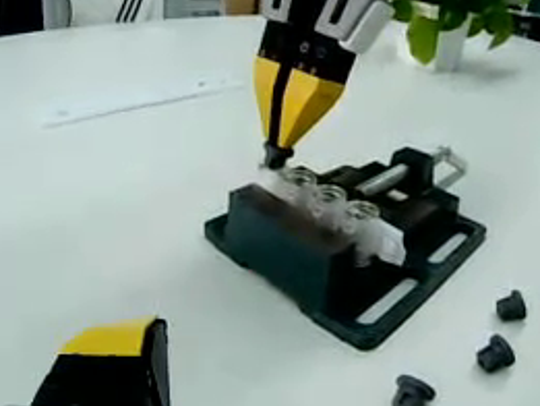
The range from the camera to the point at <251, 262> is 0.253 m.
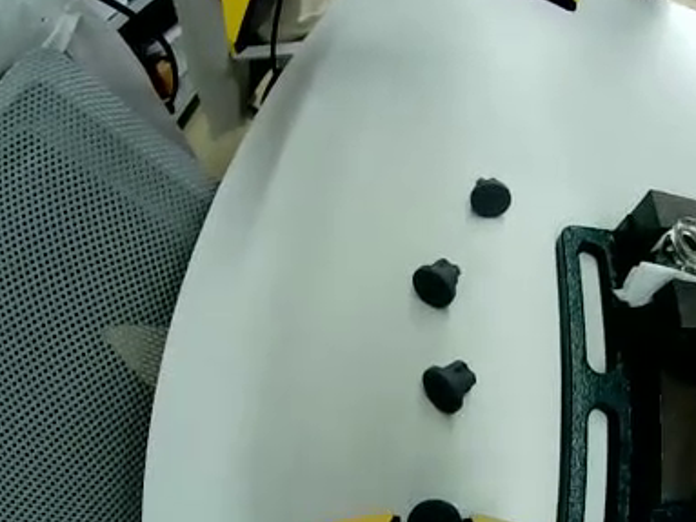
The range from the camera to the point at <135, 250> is 0.196 m.
